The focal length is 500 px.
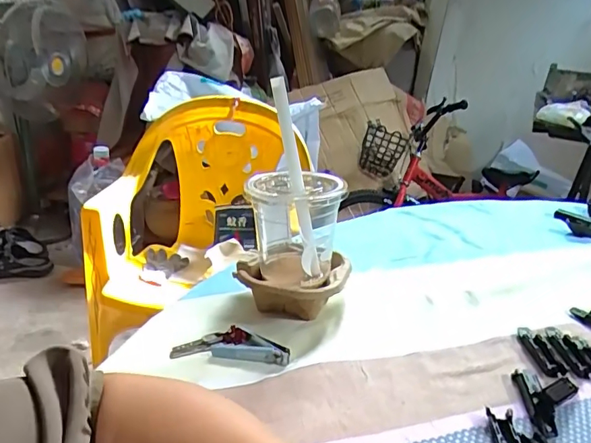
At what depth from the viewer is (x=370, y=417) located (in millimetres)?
365

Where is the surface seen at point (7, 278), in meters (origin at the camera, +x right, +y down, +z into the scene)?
(-1.290, 0.255, 2.238)

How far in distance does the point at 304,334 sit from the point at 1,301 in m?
1.923

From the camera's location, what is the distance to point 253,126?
1.644m

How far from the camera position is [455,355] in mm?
440

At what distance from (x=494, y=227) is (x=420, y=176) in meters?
1.503

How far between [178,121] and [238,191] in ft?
0.979

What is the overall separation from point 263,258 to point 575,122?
64.99 inches

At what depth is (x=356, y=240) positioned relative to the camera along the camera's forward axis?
2.113ft

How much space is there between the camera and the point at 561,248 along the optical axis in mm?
665

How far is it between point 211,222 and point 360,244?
113.1 cm

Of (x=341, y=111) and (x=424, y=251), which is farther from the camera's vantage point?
(x=341, y=111)

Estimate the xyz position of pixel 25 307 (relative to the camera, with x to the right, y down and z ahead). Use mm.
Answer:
(-1064, 338, 1966)

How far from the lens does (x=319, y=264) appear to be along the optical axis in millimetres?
481

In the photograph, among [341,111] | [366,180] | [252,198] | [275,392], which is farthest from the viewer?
[341,111]

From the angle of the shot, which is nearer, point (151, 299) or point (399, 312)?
point (399, 312)

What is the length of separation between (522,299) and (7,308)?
198.6 cm

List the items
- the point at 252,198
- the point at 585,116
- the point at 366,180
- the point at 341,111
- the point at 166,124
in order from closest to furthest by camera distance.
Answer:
the point at 252,198 < the point at 166,124 < the point at 585,116 < the point at 366,180 < the point at 341,111

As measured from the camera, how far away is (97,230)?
1293 mm

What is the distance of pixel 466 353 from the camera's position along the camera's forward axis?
444mm

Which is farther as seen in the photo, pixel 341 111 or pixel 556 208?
pixel 341 111

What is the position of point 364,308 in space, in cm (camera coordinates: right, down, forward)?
(6.9, 8.6, 49.4)

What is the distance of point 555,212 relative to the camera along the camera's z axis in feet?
2.524
